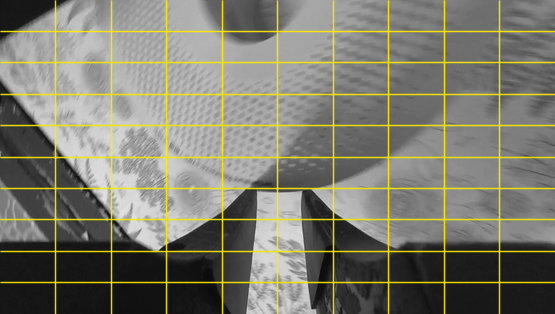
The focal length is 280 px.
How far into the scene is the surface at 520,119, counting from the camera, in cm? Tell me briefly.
Maybe 15.1 centimetres.
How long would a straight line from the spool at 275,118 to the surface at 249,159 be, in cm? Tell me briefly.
It's about 2.5 centimetres.
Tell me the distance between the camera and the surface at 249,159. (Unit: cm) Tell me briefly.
Its depth is about 13.7 centimetres.
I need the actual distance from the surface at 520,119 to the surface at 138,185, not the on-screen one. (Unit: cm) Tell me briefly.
roughly 30.4 centimetres
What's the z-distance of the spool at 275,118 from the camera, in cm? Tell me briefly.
The depth is 12.7 centimetres.
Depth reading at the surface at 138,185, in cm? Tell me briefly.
It's about 28.0 centimetres away.
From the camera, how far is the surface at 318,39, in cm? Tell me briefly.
It's roughly 11.2 centimetres from the lens.
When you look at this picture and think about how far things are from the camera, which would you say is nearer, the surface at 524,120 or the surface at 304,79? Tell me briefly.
The surface at 304,79, I think.
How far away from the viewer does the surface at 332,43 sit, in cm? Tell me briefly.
Roughly 11.0 centimetres.
